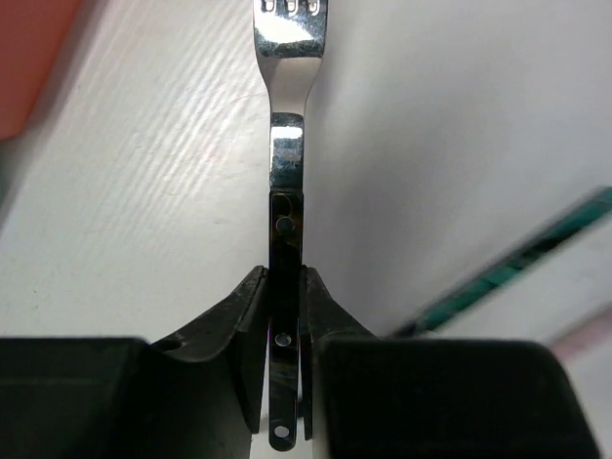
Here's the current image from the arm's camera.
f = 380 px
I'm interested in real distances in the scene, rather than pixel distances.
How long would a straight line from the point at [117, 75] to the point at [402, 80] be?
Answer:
12.9 centimetres
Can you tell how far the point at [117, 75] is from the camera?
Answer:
17.0 centimetres
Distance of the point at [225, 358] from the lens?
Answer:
6.4 centimetres
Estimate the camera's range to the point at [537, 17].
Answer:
16.9 centimetres
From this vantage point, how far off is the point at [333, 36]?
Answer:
16.9 centimetres
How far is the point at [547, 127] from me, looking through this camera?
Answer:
18.1 centimetres
